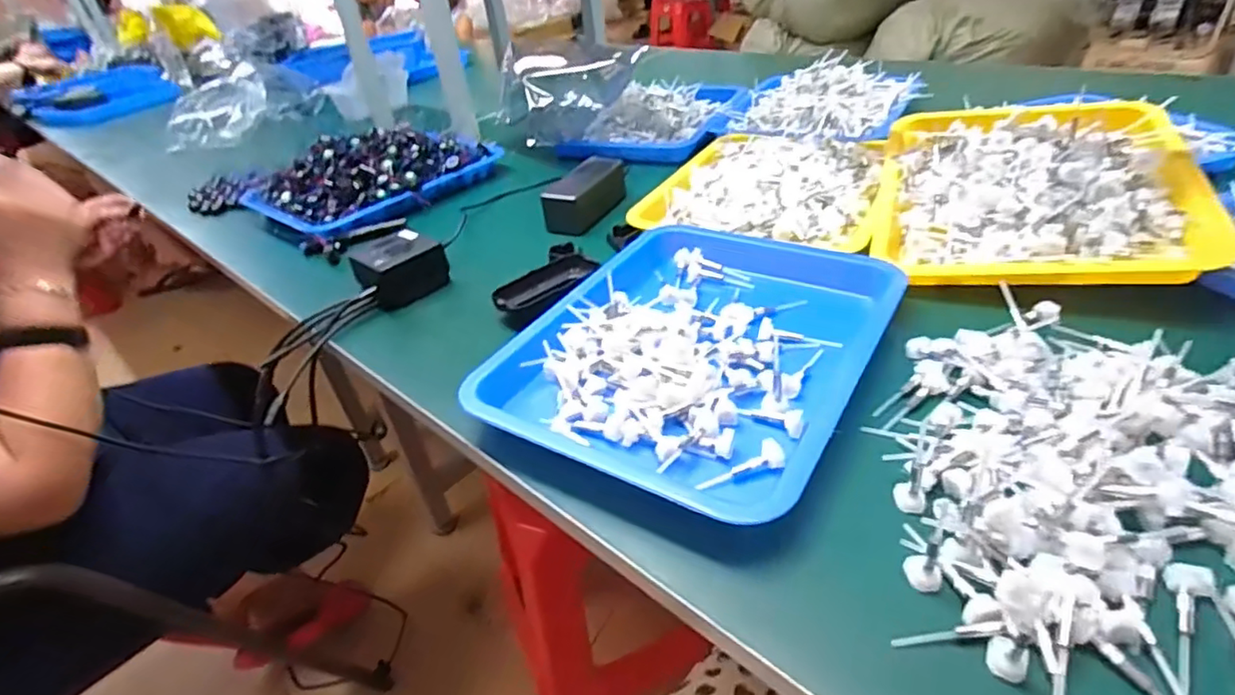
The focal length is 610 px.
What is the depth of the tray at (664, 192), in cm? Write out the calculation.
Endpoints: (627, 210), (871, 235)
True span: about 29.2 cm
Span in the image = sqrt((871 - 627)^2 + (235 - 210)^2) = 245 px
Depth = focal length * true span / span in the image = 610 * 29.2 / 245 = 72.7 cm
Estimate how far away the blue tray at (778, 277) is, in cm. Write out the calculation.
Endpoints: (478, 365), (799, 500)
True span: about 29.2 cm
Span in the image = sqrt((799 - 478)^2 + (500 - 365)^2) = 348 px
Depth = focal length * true span / span in the image = 610 * 29.2 / 348 = 51.2 cm
